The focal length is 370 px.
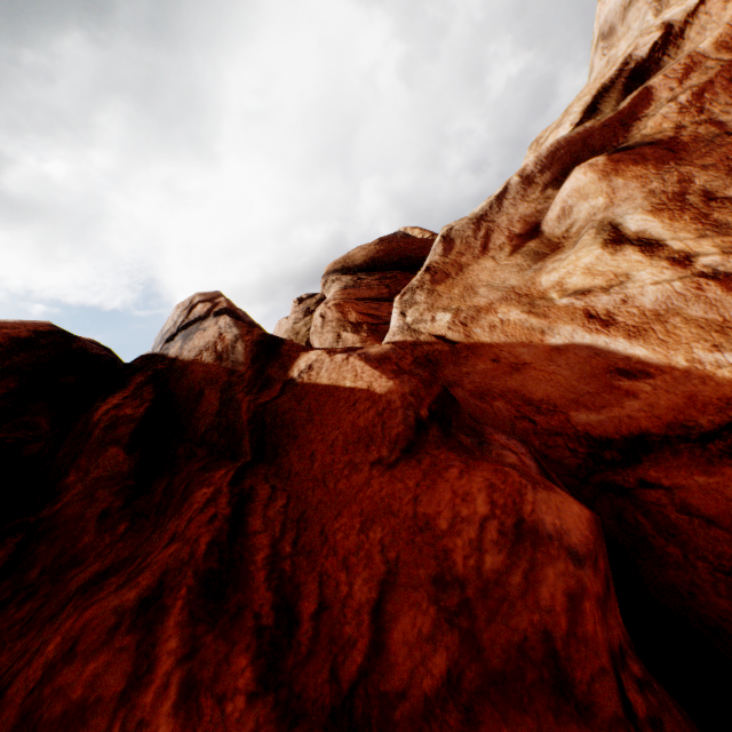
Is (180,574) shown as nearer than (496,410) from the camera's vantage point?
Yes

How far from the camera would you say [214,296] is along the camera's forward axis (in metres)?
7.69

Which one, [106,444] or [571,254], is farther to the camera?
[571,254]

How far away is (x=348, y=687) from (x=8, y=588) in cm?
297

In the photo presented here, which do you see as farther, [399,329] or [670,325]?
[399,329]

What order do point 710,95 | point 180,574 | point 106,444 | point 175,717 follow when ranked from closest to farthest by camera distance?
point 175,717
point 180,574
point 106,444
point 710,95

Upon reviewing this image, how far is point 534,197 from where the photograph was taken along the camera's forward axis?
7.52m

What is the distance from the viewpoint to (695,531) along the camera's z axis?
3990 millimetres

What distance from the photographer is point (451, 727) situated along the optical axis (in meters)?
2.08

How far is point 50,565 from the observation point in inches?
126

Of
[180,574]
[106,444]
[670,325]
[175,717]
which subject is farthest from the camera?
[670,325]

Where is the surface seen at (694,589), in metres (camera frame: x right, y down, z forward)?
(3.54, 2.40, 3.94)

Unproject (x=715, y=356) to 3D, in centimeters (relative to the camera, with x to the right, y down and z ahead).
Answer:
(465, -13, 488)

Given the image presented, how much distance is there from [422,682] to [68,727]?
1964 mm

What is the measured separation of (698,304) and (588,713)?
17.4 feet

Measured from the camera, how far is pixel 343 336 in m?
11.1

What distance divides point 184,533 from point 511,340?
5.66m

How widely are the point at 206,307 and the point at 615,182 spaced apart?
7.77m

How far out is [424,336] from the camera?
7430 millimetres

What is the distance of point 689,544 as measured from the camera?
4.01 m

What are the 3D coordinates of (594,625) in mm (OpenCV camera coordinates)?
(1560, 1771, 2502)

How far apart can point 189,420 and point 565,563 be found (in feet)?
14.4

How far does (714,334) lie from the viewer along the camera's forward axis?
16.3 feet
